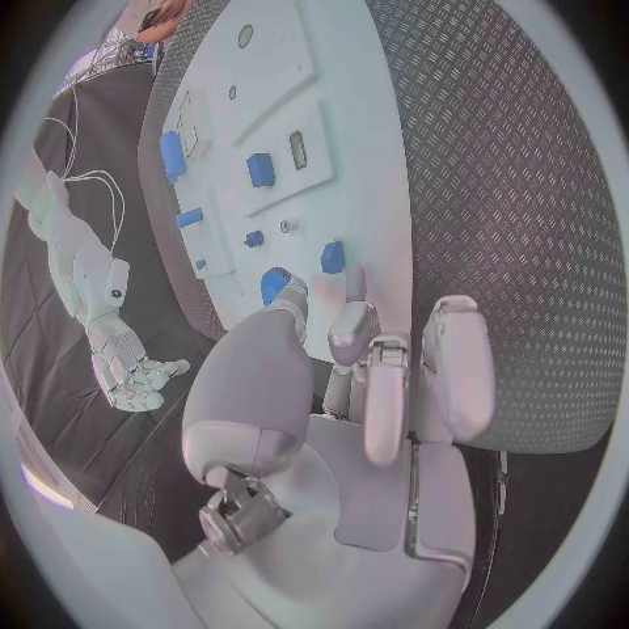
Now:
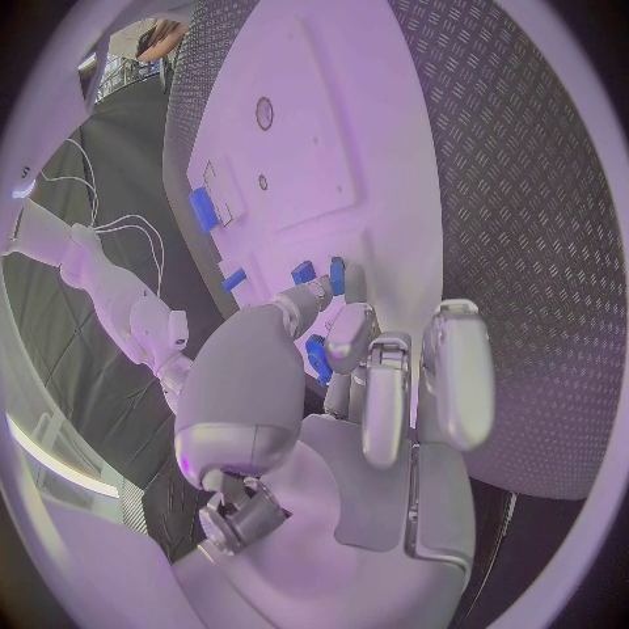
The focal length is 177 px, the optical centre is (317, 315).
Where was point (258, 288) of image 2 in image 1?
[215, 230]
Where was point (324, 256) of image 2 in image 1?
[282, 139]
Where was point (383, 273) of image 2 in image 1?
[342, 139]
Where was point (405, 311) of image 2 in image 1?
[370, 178]
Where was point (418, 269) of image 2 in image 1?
[378, 122]
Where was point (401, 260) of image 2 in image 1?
[360, 118]
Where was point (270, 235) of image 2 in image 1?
[232, 153]
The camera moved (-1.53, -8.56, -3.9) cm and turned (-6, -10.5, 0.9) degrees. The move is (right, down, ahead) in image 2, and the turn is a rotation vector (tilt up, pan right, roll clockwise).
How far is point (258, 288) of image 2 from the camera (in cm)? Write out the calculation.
Match in image 1: (215, 230)
Lens distortion: too large to triangulate
Estimated depth: about 26.3 cm
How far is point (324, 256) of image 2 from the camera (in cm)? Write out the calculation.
Match in image 1: (282, 139)
Lens distortion: too large to triangulate
Estimated depth: about 14.6 cm
